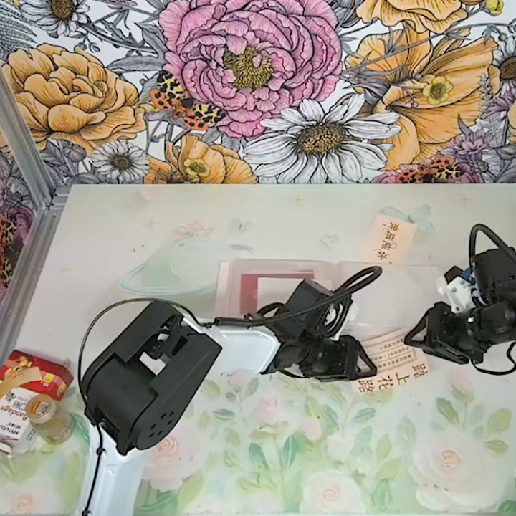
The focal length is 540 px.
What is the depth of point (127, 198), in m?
1.247
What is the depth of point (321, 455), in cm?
86.7
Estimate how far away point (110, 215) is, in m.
1.206
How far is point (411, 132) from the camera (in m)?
1.165
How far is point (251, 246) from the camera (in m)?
1.146
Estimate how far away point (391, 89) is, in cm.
107.9
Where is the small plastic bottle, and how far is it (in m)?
(46, 421), 0.808 m
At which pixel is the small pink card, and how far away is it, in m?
(388, 239), 1.155 m
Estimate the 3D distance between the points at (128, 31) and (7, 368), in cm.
62.5
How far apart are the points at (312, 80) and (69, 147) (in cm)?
55.4
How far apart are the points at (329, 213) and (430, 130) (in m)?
0.280
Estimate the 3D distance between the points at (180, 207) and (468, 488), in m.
0.790
